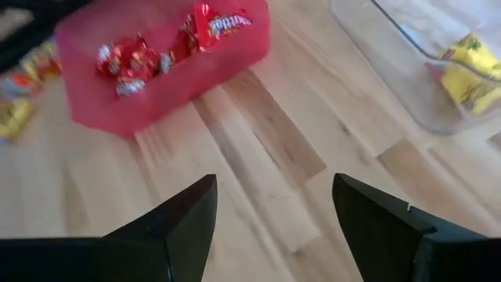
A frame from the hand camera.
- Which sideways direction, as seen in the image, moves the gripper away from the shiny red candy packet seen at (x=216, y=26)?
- right
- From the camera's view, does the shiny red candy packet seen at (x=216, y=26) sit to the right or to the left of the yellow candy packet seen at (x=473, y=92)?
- left
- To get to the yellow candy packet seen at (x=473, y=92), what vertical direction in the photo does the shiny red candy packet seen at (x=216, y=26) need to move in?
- down
